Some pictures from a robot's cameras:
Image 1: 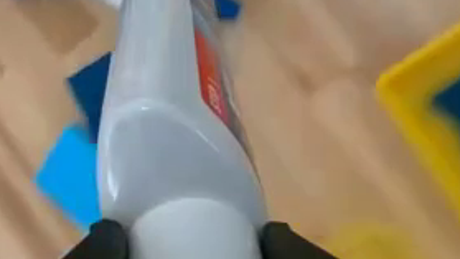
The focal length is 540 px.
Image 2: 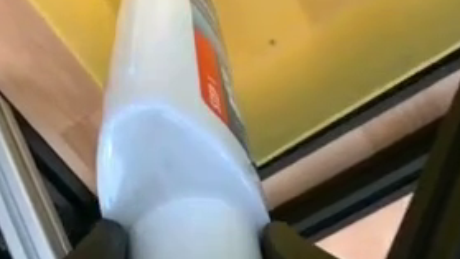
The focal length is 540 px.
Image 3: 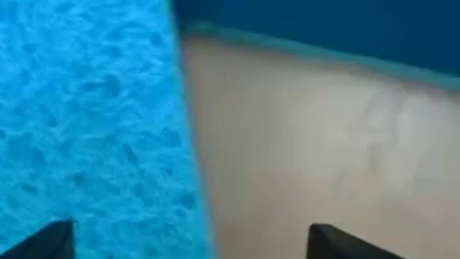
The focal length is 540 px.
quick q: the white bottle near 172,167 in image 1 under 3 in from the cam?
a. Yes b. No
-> b
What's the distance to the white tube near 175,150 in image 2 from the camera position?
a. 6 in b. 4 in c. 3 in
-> b
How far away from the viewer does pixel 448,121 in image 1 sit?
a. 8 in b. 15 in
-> b
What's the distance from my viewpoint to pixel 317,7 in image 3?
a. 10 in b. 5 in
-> b
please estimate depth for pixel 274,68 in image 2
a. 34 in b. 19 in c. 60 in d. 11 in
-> d
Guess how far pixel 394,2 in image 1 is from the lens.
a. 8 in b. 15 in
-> b
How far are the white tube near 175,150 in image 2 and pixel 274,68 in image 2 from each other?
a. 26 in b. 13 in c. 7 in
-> c
